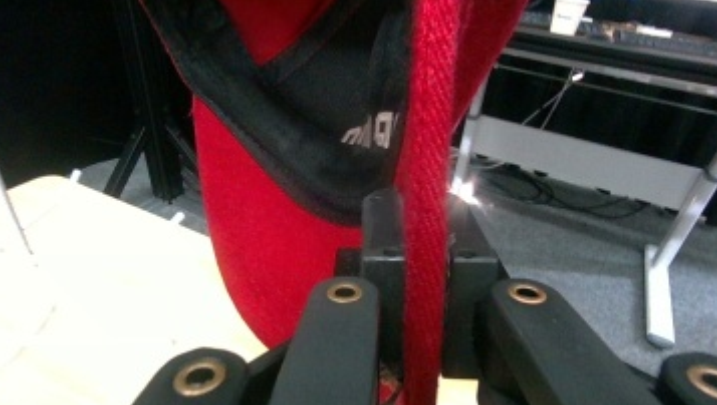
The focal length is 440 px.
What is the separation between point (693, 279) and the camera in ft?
4.860

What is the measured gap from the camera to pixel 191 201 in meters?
1.569

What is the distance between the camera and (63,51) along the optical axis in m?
1.144

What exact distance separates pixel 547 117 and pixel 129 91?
1433 mm

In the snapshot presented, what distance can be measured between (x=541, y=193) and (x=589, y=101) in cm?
48.1

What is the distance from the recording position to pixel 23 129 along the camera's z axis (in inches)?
44.38

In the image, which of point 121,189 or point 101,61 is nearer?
point 101,61

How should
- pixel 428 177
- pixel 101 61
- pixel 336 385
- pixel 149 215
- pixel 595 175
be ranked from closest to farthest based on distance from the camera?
pixel 336 385 < pixel 428 177 < pixel 149 215 < pixel 101 61 < pixel 595 175

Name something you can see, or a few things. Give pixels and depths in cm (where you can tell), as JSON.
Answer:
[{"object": "cap", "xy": [274, 167]}, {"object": "red brim", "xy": [424, 267], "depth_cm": 7.6}]

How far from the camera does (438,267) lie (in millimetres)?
77

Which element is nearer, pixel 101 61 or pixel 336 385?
pixel 336 385

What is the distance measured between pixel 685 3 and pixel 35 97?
172.7 cm

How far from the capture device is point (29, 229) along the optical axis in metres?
0.526

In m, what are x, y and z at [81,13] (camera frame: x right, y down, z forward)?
(-0.723, -0.496, 1.148)

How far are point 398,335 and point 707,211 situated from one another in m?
2.165

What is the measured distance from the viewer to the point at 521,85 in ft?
5.196

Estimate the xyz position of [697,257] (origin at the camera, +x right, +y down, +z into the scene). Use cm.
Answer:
(126.6, 20.6, 158.9)

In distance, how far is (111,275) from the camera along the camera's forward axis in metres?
0.475
